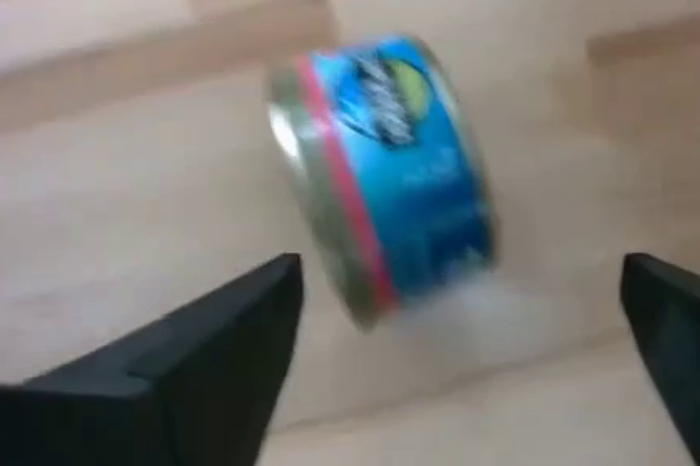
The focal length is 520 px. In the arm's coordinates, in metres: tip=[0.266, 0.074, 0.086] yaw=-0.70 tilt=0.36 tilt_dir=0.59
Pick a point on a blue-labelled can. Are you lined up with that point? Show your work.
Blue-labelled can: at (381, 180)
Spot straight below the gripper: (449, 260)
Offset right in the image ≈ -0.017 m
Offset up in the image ≈ 0.020 m
Image right, in the arm's axes = (cos(yaw), sin(yaw)) = (cos(-0.70), sin(-0.70)) = (0.765, -0.644)
Image up, in the arm's axes = (-sin(yaw), cos(yaw)) = (0.644, 0.765)
Move = offset right × image right + offset up × image up = -0.017 × (0.765, -0.644) + 0.020 × (0.644, 0.765) = (0.000, 0.026) m
Goal = tip + move = (0.266, 0.074) + (0.000, 0.026) = (0.266, 0.100) m
Length of the move = √(0.000² + 0.026²) = 0.026 m
Lined up (within 0.02 m)? 0.026 ≥ 0.02, so no
